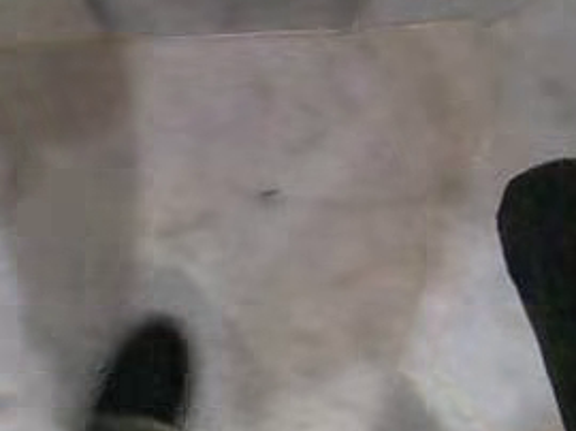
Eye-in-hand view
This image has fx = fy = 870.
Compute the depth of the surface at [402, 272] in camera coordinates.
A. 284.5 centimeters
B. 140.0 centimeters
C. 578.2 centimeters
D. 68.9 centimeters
D
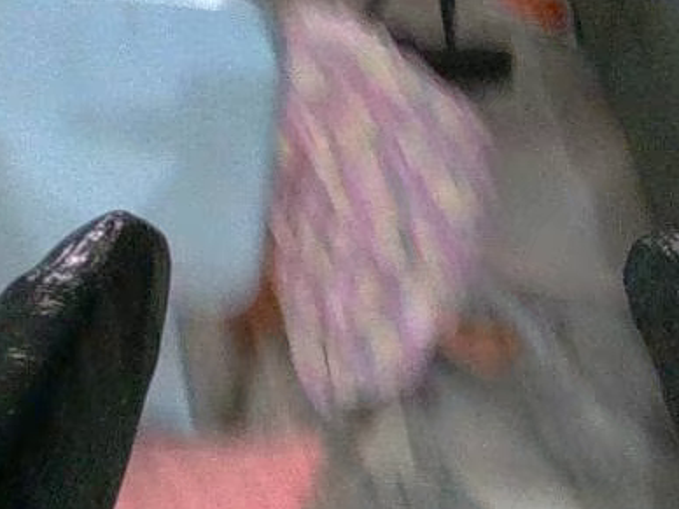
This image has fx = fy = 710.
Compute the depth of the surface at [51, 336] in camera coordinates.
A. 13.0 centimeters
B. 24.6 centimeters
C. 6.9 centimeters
C
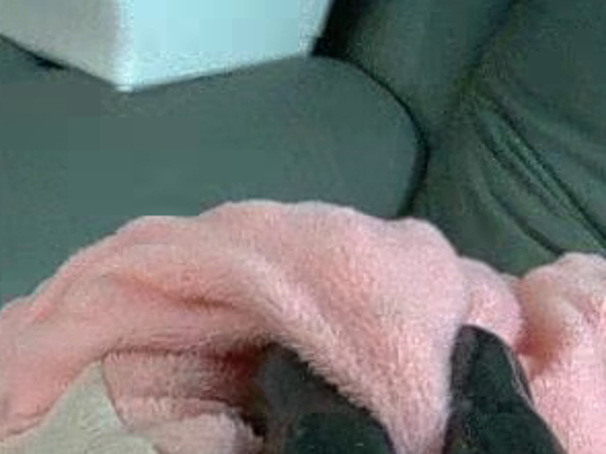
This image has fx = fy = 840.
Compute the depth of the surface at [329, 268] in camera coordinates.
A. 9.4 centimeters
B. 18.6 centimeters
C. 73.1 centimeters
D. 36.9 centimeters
A
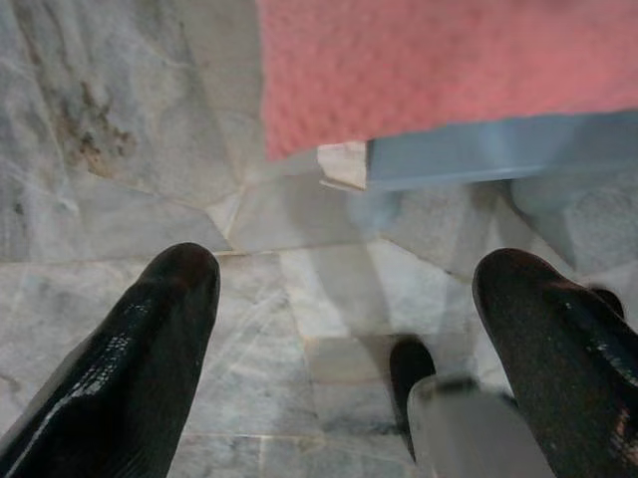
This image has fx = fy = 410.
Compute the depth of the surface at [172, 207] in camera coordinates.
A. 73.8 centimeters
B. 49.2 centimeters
A
